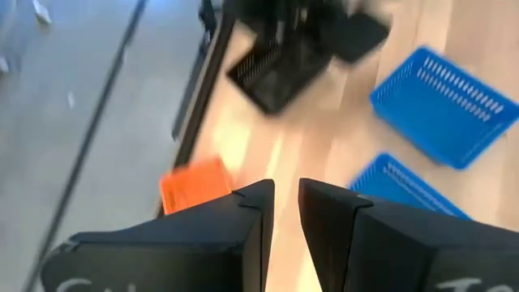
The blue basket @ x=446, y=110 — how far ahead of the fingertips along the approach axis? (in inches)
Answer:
About 11.8 in.
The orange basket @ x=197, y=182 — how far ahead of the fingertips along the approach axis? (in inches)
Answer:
About 11.8 in.
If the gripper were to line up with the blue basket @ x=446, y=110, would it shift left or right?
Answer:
Right.
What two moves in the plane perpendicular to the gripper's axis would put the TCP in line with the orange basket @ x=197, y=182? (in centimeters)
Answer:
Left 12.0 cm / down 15.0 cm.
